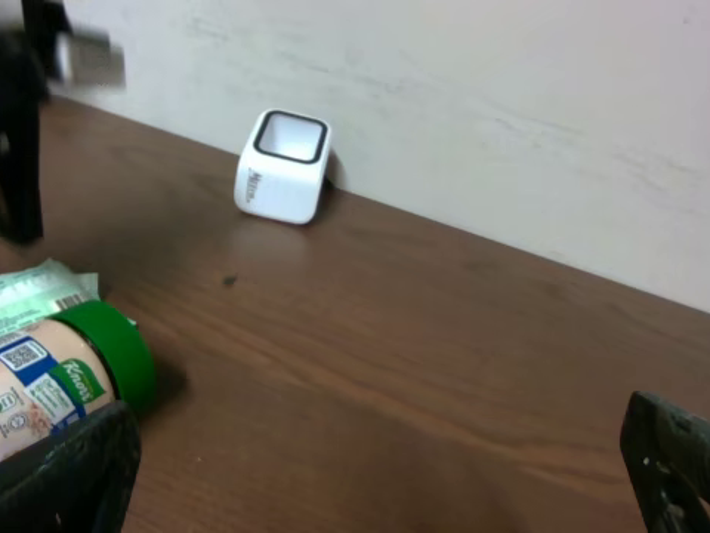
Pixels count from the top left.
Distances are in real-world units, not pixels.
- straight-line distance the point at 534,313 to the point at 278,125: 33.8cm
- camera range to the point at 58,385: 22.3cm
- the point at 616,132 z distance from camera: 50.4cm
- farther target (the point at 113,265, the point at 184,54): the point at 184,54
